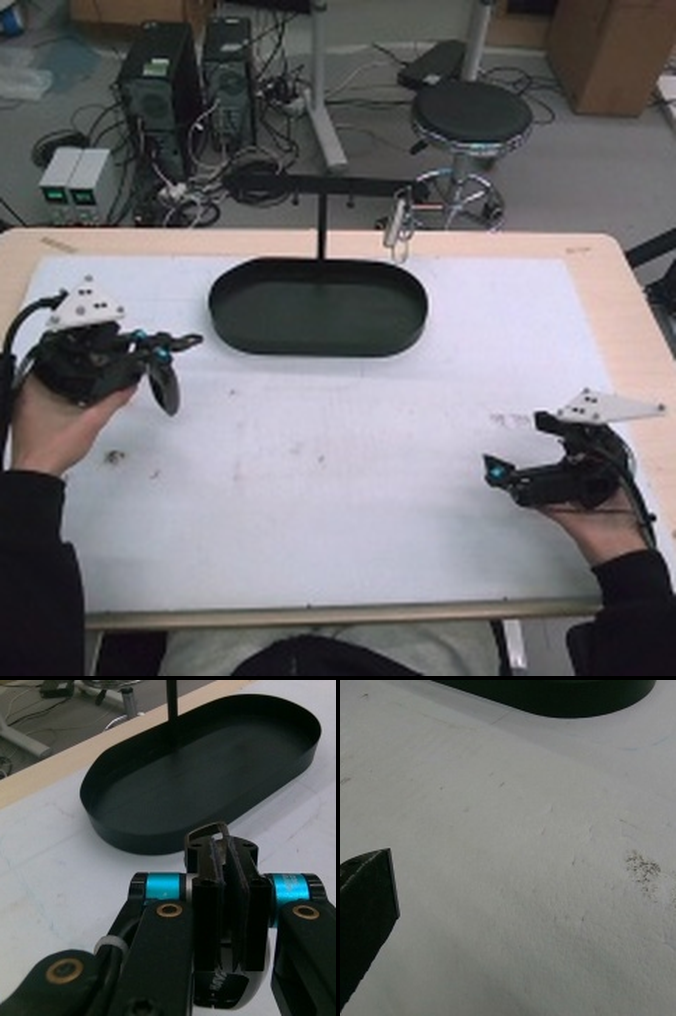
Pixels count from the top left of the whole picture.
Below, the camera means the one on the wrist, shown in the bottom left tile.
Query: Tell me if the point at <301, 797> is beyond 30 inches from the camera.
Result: no
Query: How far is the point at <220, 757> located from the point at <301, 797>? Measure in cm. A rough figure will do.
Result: 11
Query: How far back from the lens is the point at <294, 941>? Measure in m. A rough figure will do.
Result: 0.06
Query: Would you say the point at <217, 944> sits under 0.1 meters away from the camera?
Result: yes
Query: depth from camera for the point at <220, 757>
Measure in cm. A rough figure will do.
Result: 37
